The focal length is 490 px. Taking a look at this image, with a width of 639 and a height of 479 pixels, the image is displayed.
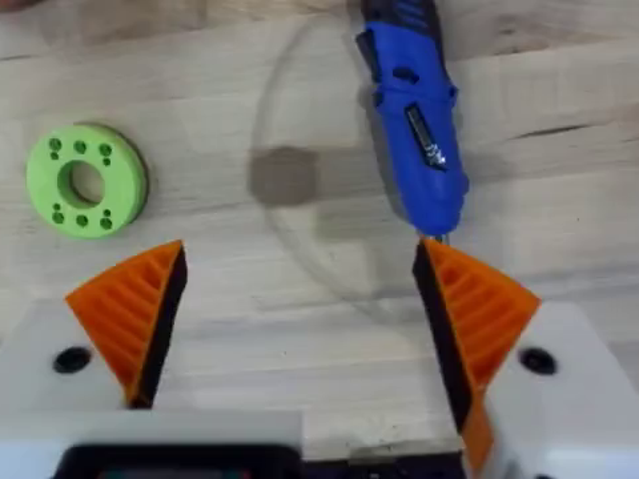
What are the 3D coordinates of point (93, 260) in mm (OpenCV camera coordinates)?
(-190, 17, 401)

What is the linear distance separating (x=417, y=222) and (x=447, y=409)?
0.618 ft

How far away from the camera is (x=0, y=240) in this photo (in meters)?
0.40

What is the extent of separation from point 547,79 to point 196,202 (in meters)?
0.28

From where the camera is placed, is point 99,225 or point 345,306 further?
point 345,306

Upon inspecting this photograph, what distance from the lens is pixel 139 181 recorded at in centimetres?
36.5

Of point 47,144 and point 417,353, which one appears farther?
point 417,353

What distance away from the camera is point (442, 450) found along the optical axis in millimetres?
451

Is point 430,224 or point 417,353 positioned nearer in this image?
point 430,224

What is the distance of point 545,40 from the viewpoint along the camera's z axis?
1.154ft

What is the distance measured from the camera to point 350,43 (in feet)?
1.16

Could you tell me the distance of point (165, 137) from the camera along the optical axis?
14.64 inches

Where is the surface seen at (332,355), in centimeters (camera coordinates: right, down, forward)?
(1.0, 10.1, 42.5)

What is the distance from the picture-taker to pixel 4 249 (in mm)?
399

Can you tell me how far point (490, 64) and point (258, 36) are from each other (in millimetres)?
169

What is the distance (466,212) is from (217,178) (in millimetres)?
197

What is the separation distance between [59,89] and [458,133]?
0.31m

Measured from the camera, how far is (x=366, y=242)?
0.40 m

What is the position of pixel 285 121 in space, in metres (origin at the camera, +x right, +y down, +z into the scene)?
(-0.026, -0.090, 0.368)

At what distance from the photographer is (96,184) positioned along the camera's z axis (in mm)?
381

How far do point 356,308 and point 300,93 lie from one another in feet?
0.59
